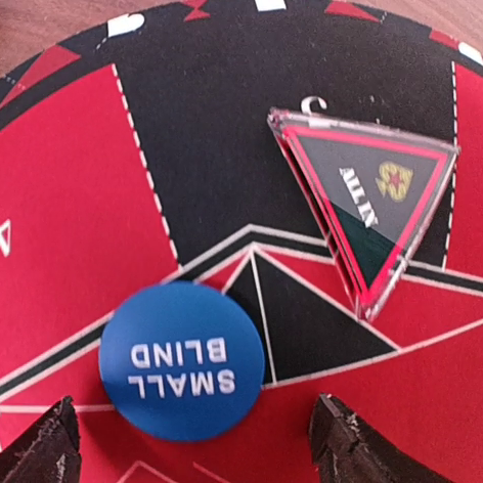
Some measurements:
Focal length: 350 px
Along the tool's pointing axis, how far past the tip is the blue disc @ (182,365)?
1 cm.

